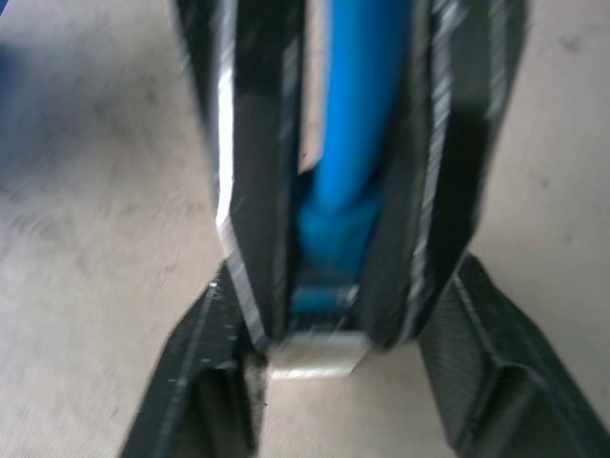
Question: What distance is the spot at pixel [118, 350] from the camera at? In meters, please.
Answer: 0.097 m

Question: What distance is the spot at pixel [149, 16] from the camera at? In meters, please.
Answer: 0.163 m

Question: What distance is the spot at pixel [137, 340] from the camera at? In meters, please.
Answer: 0.098 m

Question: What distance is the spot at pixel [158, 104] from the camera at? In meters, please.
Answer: 0.138 m

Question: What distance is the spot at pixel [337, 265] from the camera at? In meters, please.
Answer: 0.056 m

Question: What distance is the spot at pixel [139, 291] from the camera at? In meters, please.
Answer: 0.105 m

